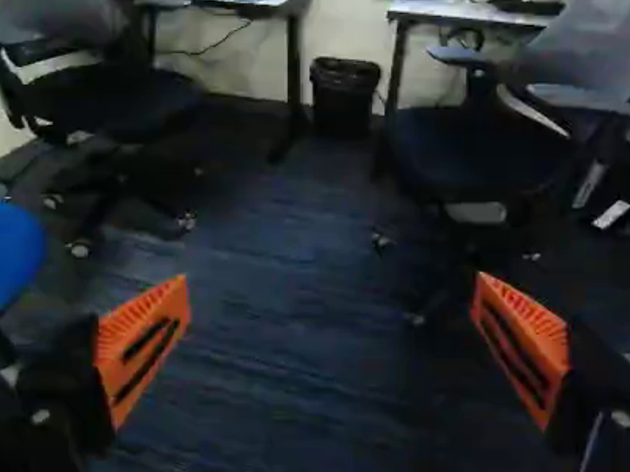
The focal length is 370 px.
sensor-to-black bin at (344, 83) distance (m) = 2.00
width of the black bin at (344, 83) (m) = 0.31
